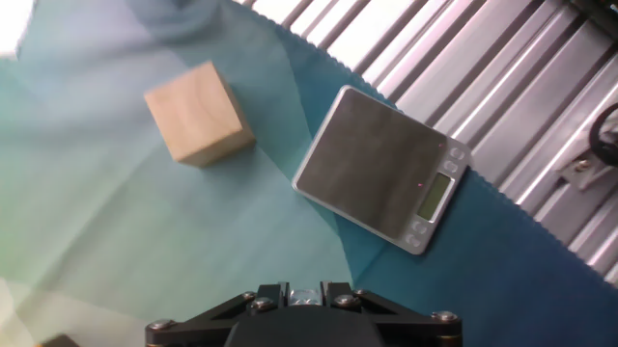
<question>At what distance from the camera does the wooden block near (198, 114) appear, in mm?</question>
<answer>About 340 mm from the camera.</answer>
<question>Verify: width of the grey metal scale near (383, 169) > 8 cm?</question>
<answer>yes</answer>
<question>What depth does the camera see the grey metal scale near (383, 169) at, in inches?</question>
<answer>Roughly 15 in from the viewpoint.</answer>
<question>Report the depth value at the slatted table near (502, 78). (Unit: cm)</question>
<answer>Its depth is about 39 cm.</answer>
